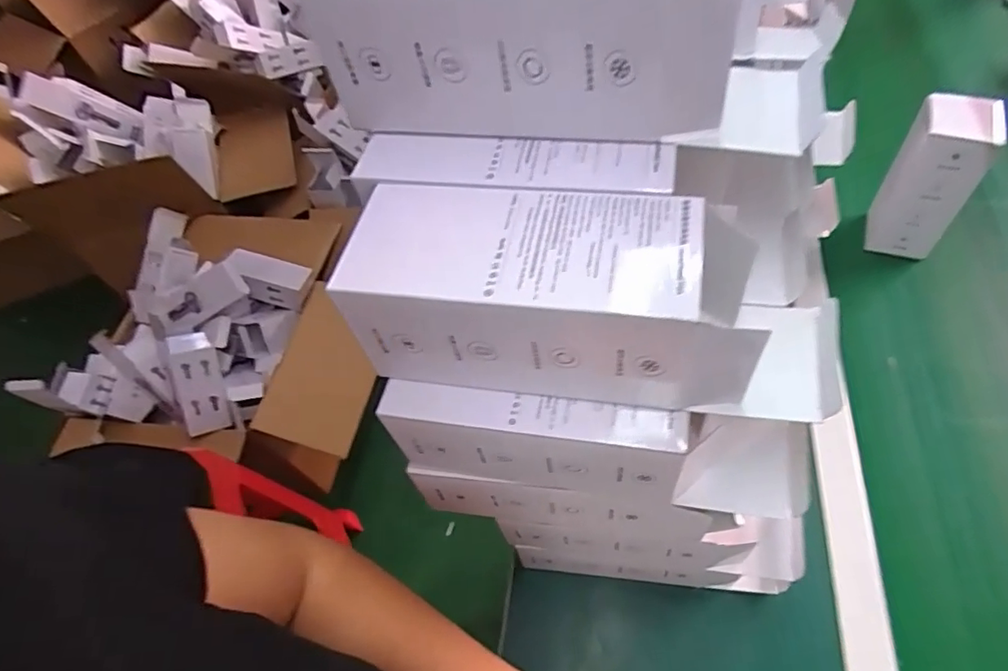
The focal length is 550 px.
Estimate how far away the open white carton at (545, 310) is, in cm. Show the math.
Endpoints: (326, 288), (740, 307)
Actual size ≈ 20.5 cm
Size in pixels = √((740 - 326)² + (307 - 288)²) = 414 px
Distance = focal length × actual size / size in pixels = 550 × 20.5 / 414 = 27.2 cm
